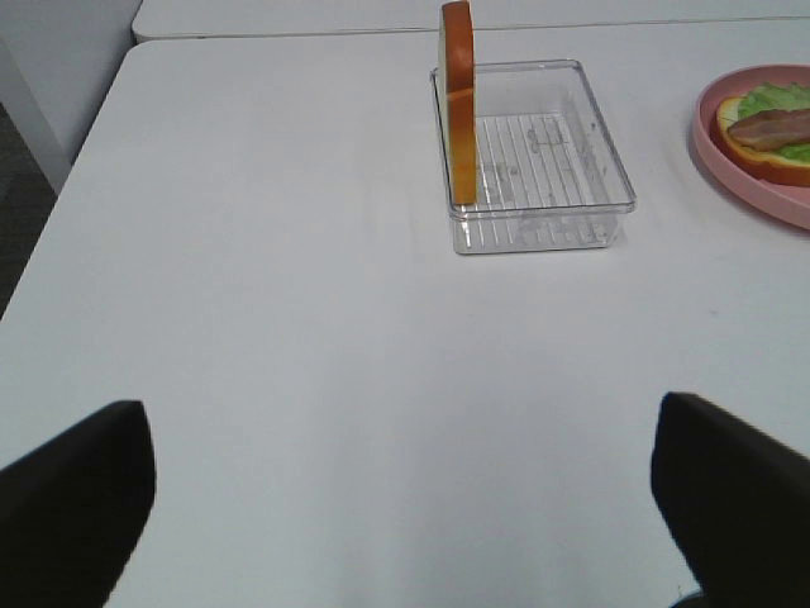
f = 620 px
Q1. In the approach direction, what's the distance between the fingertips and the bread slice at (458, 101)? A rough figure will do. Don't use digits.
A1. three hundred fifty-six millimetres

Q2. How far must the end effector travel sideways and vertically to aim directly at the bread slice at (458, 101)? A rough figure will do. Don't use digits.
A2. right by forty-five millimetres and up by thirty millimetres

